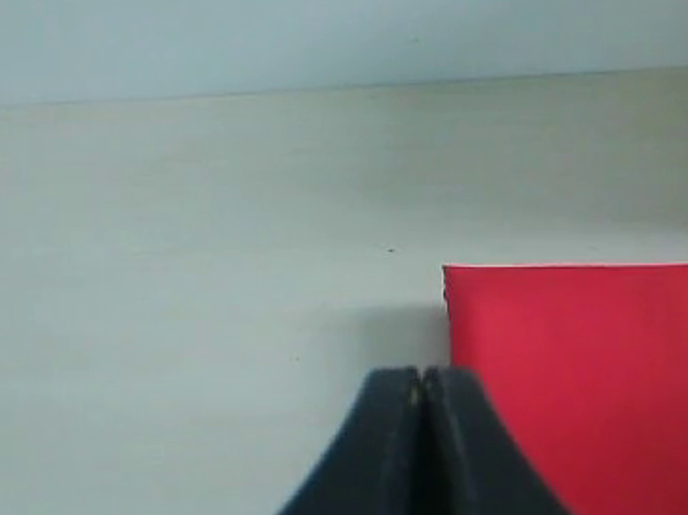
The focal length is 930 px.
The spot at pixel column 675, row 298 is at a depth of 0.383 metres.
The spot at pixel column 463, row 4 is at a depth of 0.635 metres.
Checking the spot at pixel column 463, row 201 against the spot at pixel column 237, row 23, the one with less depth is the spot at pixel column 463, row 201.
The Euclidean distance from the spot at pixel column 541, row 241 to the spot at pixel column 675, row 298 measures 0.113 metres.
Checking the spot at pixel column 541, row 241 against the spot at pixel column 12, row 103, the one with less depth is the spot at pixel column 541, row 241.
